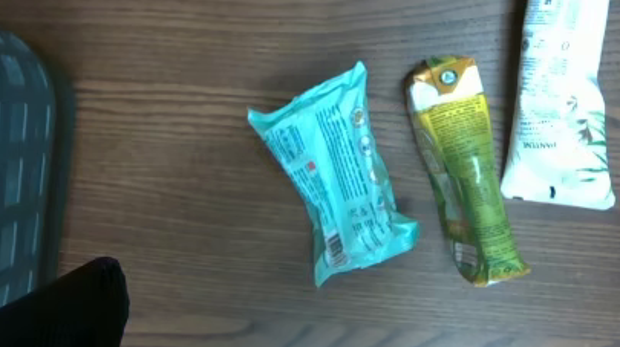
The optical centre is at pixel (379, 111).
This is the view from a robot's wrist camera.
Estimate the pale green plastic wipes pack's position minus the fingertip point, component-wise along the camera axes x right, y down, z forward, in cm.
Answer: -3.8, -2.0, 22.1
